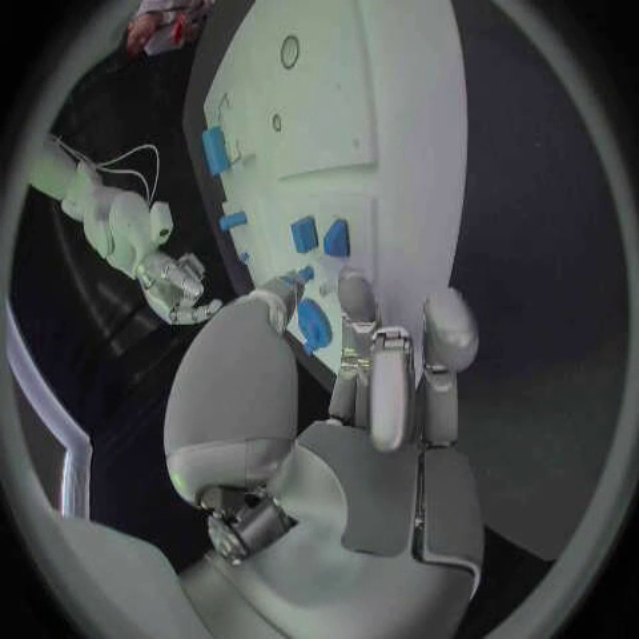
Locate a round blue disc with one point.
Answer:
(314, 324)
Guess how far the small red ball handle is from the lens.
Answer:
Not found.
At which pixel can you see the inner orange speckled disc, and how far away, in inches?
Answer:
Not in frame.
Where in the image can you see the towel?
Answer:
Not in frame.
